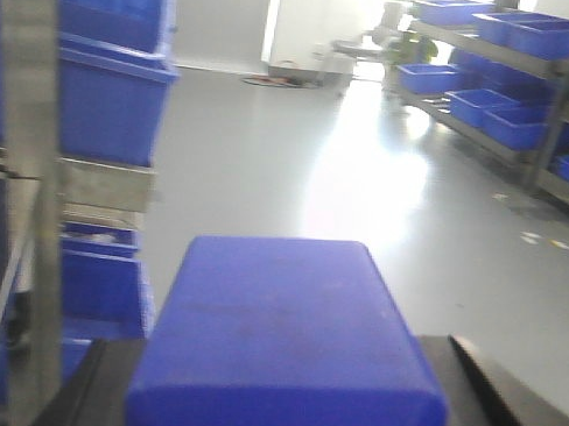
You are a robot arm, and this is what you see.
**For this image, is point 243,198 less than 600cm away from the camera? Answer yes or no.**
yes

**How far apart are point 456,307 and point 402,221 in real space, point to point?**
about 76.1cm

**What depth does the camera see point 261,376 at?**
about 7.3cm

